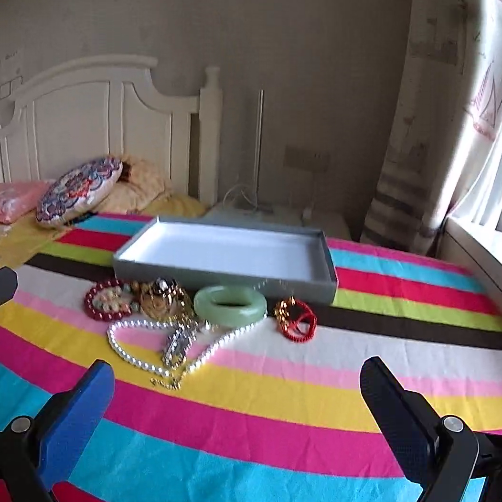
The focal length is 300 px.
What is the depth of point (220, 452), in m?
0.192
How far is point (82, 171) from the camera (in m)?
0.963
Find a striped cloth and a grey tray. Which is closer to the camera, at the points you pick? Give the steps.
Striped cloth: pixel (263, 472), depth ≈ 17.9 cm
Grey tray: pixel (282, 261), depth ≈ 44.4 cm
Depths: 17.9 < 44.4
Answer: striped cloth
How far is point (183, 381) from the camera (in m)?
0.249
